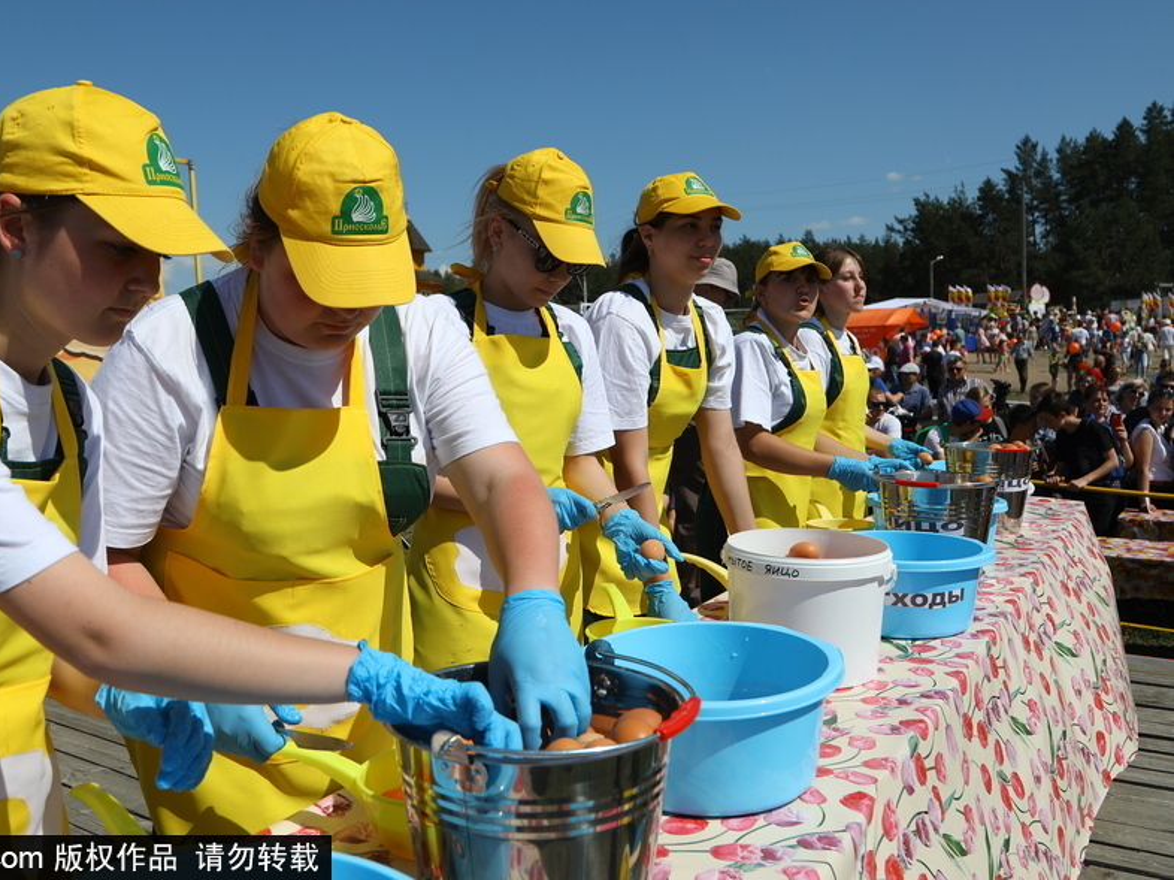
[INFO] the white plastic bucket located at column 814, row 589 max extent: 0.25 m
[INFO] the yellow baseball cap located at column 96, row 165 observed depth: 1.37 m
